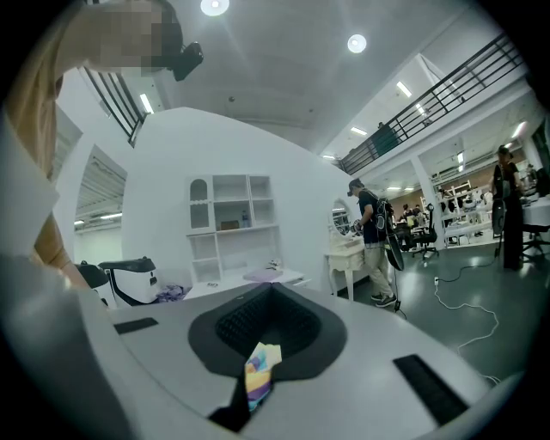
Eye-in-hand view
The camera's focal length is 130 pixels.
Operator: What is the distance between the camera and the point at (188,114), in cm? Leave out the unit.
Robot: 175.6
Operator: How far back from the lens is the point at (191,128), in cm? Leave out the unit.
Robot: 170.8
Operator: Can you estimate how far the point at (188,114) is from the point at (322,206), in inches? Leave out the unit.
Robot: 116.1
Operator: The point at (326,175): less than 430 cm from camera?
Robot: Yes.
